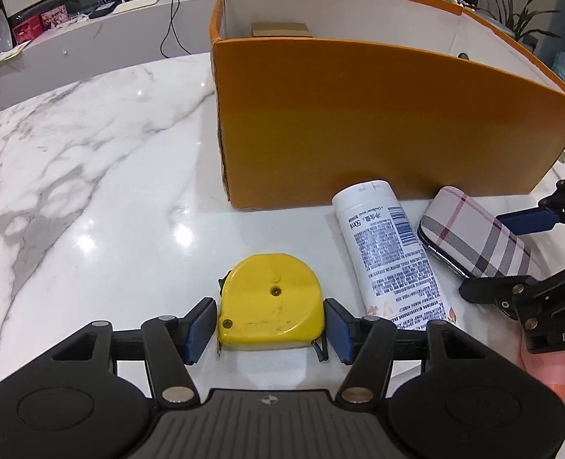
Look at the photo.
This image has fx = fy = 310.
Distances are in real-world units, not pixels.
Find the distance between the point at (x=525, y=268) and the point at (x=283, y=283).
around 6.5 in
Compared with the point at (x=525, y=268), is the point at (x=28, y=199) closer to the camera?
no
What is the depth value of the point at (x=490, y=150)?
around 6.8 in
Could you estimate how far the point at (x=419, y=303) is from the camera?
around 6.0 in
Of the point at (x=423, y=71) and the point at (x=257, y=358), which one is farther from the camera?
the point at (x=257, y=358)
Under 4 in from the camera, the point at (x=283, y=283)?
no
